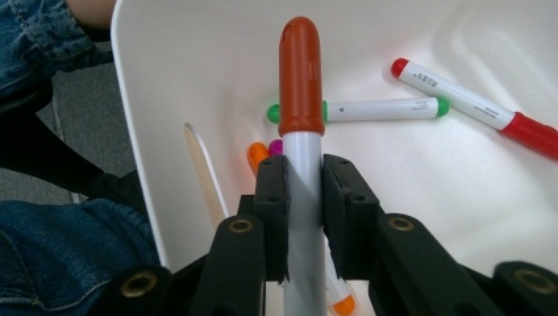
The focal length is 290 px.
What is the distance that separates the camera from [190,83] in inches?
5.88

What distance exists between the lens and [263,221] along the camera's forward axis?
0.247ft

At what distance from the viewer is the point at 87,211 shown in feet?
0.921

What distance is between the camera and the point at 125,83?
95mm

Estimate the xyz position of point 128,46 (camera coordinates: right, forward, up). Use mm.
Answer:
(-55, 104, 41)

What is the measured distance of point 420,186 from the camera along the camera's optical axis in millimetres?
205

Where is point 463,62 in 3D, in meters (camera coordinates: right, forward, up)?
(0.147, 0.225, 0.076)

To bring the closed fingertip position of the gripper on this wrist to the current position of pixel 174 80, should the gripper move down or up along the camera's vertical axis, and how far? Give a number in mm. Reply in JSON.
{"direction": "up", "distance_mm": 45}

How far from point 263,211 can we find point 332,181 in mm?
24

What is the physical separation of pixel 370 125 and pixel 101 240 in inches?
9.59

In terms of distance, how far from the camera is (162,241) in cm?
7.3

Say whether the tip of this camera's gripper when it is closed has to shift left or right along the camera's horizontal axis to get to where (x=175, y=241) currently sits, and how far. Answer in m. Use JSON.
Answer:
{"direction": "left", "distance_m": 0.039}

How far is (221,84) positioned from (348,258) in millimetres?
135

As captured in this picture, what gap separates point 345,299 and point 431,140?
0.129m

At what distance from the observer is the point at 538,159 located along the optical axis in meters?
0.198

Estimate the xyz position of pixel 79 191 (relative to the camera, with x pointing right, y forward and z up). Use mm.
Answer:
(-308, 441, -51)

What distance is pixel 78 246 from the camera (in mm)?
222

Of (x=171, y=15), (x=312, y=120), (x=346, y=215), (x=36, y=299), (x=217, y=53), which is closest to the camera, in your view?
(x=346, y=215)

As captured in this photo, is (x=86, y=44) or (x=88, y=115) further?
(x=88, y=115)

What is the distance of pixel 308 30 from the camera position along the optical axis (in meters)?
0.106

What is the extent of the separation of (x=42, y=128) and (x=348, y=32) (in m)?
0.381

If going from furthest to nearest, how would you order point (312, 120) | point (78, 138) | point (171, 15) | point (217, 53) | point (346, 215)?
1. point (78, 138)
2. point (217, 53)
3. point (171, 15)
4. point (312, 120)
5. point (346, 215)

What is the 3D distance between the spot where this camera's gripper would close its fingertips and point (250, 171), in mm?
103

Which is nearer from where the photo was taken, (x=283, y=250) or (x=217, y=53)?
(x=283, y=250)

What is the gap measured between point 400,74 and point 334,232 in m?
0.175

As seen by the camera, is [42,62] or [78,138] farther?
[78,138]

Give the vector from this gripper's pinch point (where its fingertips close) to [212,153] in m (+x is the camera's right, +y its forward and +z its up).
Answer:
(-0.045, 0.046, 0.011)
